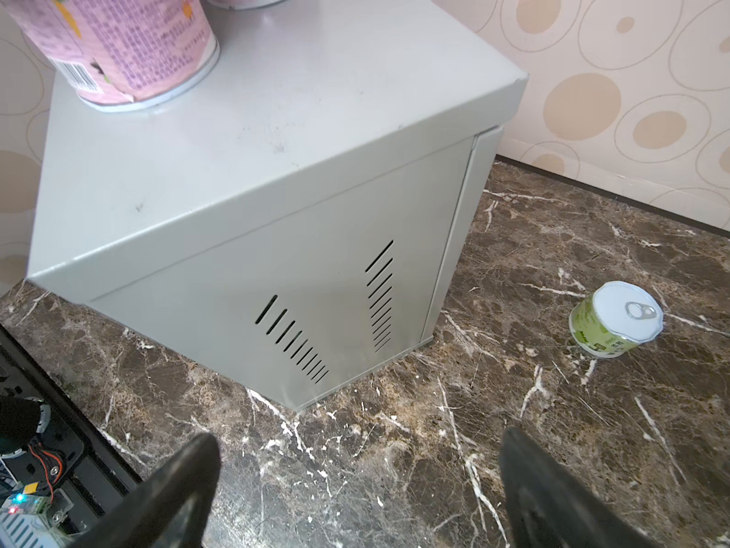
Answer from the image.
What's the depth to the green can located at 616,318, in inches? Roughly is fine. 15 inches
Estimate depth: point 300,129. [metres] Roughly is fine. 0.13 metres
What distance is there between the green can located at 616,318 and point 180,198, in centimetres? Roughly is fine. 46 centimetres
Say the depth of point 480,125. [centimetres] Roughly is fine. 15 centimetres
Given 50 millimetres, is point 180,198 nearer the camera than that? no
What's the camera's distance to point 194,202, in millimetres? 113 millimetres
